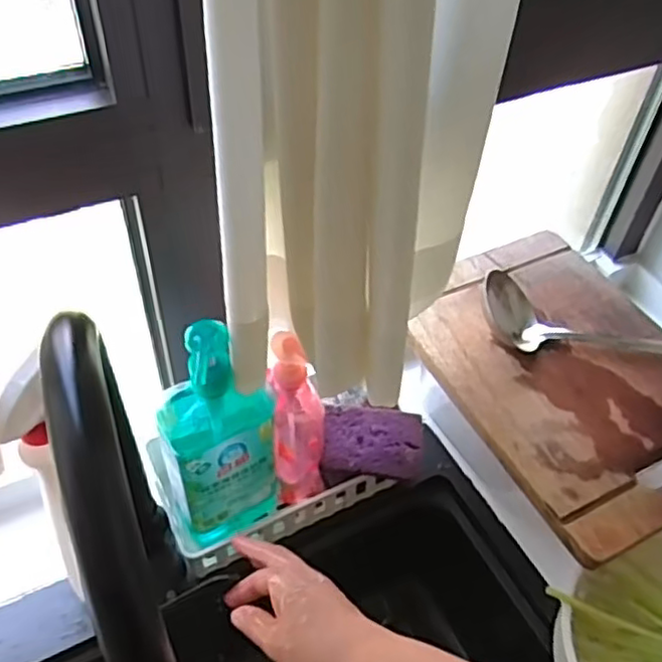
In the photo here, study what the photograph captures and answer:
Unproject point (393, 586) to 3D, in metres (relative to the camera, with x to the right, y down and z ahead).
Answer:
(0.082, 0.332, 0.879)

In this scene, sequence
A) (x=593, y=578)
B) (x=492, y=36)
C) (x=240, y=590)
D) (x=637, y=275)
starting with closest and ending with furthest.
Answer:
(x=492, y=36)
(x=240, y=590)
(x=593, y=578)
(x=637, y=275)

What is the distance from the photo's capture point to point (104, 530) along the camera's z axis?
272mm

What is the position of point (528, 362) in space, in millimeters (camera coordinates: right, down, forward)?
(207, 33, 707)

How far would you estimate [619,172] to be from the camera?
876 mm

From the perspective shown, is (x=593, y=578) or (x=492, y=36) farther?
(x=593, y=578)

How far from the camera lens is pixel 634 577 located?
25.57 inches

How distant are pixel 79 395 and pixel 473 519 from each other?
0.538 m

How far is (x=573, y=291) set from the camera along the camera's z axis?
0.777 m

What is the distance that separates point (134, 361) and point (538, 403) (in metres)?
0.422

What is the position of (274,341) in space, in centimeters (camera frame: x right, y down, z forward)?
(-4.9, 0.9, 58.1)

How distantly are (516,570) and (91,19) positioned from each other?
61.9 cm

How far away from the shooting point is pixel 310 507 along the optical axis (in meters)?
0.696

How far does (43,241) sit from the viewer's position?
644 mm

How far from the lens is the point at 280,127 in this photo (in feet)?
1.307

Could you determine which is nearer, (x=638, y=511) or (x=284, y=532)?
(x=638, y=511)

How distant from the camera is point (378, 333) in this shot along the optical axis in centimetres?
48.8

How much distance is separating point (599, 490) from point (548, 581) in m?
0.126

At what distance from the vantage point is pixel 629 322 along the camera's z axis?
753mm

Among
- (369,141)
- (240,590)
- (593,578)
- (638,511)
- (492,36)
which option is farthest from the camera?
(593,578)

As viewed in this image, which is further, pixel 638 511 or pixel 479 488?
pixel 479 488

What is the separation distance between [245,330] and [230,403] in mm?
103
